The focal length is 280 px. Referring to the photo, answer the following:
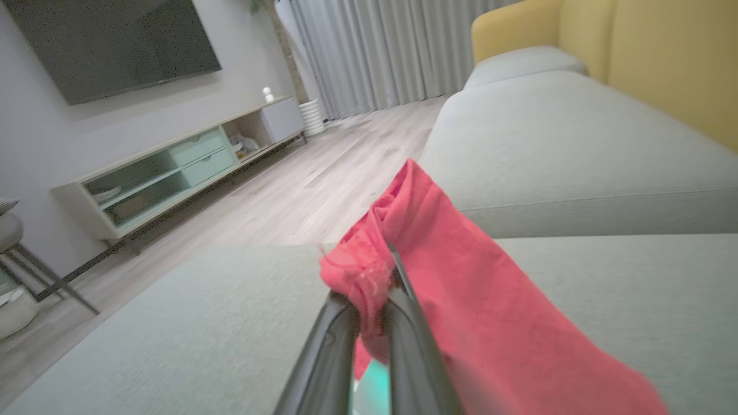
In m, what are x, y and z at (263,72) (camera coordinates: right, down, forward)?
(-1.120, -1.673, 2.966)

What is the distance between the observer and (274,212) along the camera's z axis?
1630 mm

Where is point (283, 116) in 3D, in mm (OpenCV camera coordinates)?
(-823, -1106, 2729)

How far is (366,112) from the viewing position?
3.746 meters

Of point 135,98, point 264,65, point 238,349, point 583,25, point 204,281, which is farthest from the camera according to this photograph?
point 264,65

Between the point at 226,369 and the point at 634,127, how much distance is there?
30.03 inches

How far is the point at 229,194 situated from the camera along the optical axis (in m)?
2.199

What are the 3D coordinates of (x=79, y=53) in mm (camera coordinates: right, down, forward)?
(-1717, -1053, 1572)

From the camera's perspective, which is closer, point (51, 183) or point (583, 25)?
point (583, 25)

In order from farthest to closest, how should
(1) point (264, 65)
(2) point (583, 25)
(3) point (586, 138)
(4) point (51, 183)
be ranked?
(1) point (264, 65) → (4) point (51, 183) → (2) point (583, 25) → (3) point (586, 138)

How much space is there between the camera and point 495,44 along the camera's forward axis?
221.2cm

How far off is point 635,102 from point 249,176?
2.562 m

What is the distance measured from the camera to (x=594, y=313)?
21.7cm

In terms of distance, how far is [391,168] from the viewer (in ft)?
5.633

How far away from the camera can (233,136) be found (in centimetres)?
254.8

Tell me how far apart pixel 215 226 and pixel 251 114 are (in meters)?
1.313

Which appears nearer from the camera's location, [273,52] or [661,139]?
[661,139]

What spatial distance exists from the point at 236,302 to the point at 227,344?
72 mm

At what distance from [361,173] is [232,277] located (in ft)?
4.716

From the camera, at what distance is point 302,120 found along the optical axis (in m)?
2.963

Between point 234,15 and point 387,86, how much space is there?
1.754 meters

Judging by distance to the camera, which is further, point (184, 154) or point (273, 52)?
point (273, 52)

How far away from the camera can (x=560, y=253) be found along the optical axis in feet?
0.969
